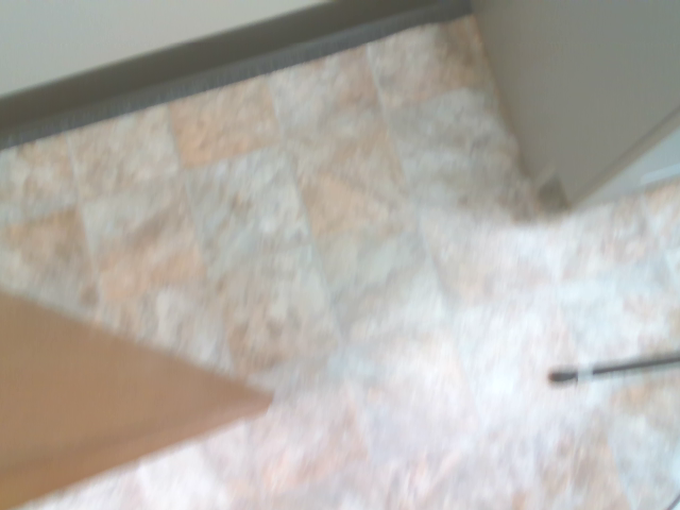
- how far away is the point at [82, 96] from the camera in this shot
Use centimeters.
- about 121 cm
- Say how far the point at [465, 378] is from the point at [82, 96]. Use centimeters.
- about 88 cm
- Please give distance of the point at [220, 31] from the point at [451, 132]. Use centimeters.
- about 47 cm
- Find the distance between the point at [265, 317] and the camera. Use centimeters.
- about 117 cm
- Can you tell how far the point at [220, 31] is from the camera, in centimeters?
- about 117 cm
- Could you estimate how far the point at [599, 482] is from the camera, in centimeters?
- about 111 cm
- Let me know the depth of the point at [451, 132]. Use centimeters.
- about 124 cm
